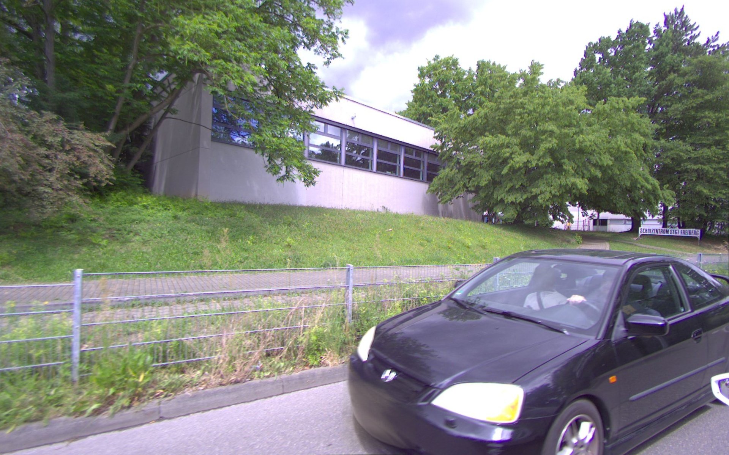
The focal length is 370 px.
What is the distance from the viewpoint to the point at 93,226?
1043 cm

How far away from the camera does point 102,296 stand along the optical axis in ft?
20.3

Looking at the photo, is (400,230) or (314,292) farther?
(400,230)

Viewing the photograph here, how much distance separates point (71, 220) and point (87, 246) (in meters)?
1.82

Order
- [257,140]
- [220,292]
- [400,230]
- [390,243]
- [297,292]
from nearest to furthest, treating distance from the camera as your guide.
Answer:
[220,292], [297,292], [257,140], [390,243], [400,230]

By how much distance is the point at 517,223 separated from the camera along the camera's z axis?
86.2 feet

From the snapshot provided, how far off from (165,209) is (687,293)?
1410cm

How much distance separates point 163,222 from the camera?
1174 cm

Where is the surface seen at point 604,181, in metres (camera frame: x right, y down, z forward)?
(16.31, -3.22, 25.73)

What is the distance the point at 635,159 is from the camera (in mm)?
25925

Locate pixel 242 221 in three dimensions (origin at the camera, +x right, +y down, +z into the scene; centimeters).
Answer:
(-436, -30, 1305)

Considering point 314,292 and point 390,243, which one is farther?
point 390,243

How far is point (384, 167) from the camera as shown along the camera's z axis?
110 ft

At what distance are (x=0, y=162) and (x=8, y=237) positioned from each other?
2.87 metres

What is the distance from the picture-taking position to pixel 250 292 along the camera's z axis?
291 inches

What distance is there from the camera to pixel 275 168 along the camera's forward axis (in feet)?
45.4

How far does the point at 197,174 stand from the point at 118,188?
563 cm

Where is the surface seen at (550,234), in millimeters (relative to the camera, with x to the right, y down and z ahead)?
(12070, 267, 24577)

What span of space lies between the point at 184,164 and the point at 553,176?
2078 cm

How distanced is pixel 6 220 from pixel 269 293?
800 cm

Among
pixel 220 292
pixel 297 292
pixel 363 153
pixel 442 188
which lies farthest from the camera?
pixel 442 188

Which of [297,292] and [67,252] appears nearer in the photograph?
[297,292]

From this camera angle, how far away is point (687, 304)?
391 centimetres
